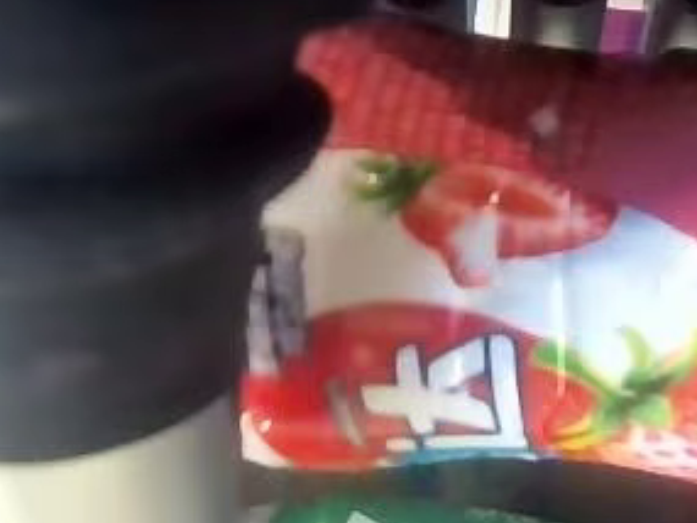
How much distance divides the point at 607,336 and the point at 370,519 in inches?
8.31

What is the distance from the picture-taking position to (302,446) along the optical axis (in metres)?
0.098

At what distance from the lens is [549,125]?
86 mm

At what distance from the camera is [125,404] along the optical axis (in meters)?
0.064

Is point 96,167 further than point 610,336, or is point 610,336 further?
point 610,336

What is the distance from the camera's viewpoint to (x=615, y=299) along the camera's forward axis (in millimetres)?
81

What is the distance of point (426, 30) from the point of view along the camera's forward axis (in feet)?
0.327

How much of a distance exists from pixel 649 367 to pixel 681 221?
1.7 cm

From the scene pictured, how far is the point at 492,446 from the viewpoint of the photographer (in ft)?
0.300

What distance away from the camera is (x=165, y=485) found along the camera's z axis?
0.070 meters

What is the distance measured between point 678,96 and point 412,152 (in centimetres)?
3.2

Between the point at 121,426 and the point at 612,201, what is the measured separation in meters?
0.056

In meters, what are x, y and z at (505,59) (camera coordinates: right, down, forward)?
(0.020, -0.026, 0.093)

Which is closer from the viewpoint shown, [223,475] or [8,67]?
[8,67]

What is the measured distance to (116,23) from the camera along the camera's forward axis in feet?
0.154

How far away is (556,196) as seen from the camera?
0.273 feet

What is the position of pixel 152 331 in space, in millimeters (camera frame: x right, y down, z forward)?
(-15, 5, 60)

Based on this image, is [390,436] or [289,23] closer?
[289,23]

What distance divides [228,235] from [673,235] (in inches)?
1.94

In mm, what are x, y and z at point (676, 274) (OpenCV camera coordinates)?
(37, 1, 78)

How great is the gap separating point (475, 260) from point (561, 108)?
2.1cm
